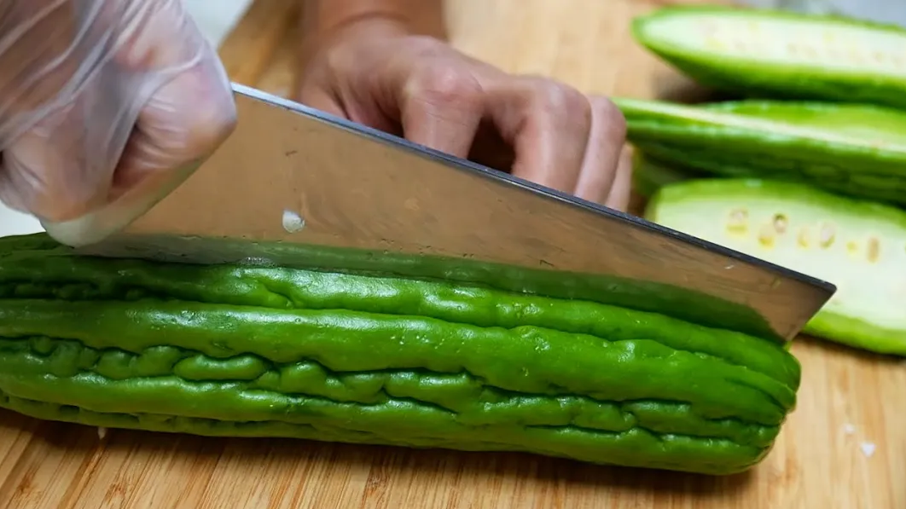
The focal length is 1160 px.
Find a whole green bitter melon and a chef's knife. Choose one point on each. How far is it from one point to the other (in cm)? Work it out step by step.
Whole green bitter melon: at (339, 360), depth ≈ 30.1 cm
Chef's knife: at (432, 216), depth ≈ 30.5 cm
Offset in the image plane ≈ 4.5 cm
Depth offset = 30.5 - 30.1 = 0.4 cm
Distance = √(offset in the image plane² + depth offset²) = √(4.5² + 0.4²) = 4.5 cm
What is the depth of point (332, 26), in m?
0.409
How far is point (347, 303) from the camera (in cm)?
30.5
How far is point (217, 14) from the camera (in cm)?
42.6
